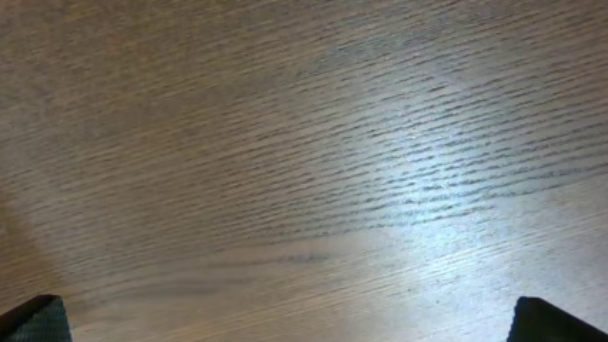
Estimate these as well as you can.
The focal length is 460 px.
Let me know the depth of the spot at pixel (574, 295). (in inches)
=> 9.6
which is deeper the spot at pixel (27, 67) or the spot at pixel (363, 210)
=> spot at pixel (363, 210)
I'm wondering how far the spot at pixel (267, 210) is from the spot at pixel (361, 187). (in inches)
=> 1.5
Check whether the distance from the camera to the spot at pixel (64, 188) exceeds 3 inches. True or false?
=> true
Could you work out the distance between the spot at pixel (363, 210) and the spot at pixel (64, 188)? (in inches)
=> 4.5
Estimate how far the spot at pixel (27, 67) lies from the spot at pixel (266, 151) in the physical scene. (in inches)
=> 3.3
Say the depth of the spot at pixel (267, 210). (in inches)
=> 7.3
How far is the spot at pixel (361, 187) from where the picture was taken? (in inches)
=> 7.3
